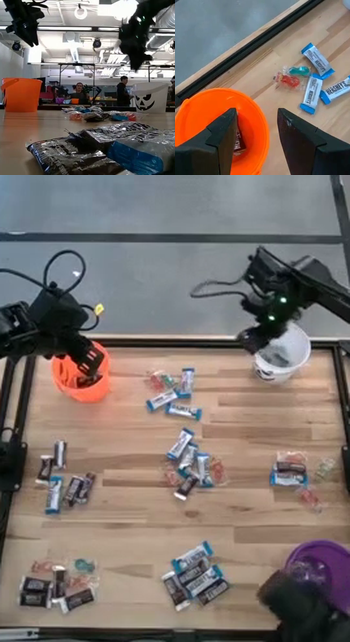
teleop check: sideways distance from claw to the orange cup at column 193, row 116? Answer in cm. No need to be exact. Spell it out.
left by ten centimetres
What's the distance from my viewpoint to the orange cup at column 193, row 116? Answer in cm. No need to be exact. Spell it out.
twenty-seven centimetres
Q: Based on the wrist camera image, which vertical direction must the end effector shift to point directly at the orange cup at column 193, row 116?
down
